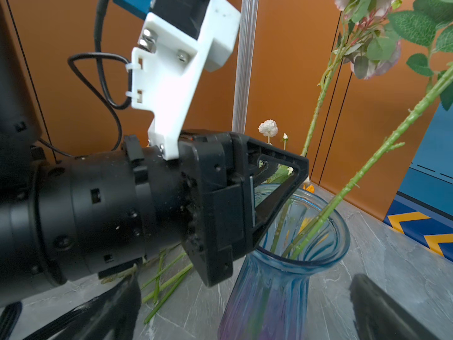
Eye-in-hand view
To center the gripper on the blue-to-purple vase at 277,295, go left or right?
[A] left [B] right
B
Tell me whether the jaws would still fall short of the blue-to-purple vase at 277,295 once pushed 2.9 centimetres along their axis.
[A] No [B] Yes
B
